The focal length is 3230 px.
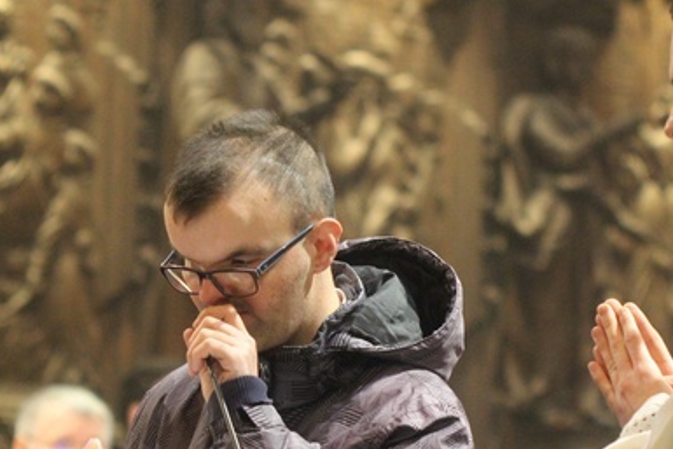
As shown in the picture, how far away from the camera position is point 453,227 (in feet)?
54.0

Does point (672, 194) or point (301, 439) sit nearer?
point (301, 439)

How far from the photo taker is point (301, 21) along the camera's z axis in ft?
52.2

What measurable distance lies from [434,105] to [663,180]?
164cm

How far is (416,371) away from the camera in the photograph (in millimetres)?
4881

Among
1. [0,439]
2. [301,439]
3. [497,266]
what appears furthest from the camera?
[497,266]

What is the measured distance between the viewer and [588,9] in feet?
56.3

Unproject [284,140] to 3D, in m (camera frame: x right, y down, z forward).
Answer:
(-0.08, -0.13, 5.00)

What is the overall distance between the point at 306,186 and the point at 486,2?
12.0 m

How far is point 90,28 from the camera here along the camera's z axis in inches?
588

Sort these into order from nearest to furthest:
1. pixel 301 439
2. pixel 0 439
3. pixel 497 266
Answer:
pixel 301 439 < pixel 0 439 < pixel 497 266

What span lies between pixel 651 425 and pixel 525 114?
1220cm

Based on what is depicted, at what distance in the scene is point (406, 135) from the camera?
16.3 metres

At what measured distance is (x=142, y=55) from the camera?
597 inches

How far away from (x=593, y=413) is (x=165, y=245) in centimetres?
278

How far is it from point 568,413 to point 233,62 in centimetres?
289

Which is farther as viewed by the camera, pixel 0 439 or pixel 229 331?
pixel 0 439

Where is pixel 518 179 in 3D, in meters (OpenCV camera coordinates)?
(0.94, -0.23, 16.74)

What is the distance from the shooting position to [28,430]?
12.0 meters

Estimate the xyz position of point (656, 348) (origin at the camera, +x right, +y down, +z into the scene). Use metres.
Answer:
(0.48, 0.19, 4.87)

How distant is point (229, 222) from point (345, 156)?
443 inches

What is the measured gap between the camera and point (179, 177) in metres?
4.81

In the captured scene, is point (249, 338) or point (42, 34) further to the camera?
point (42, 34)
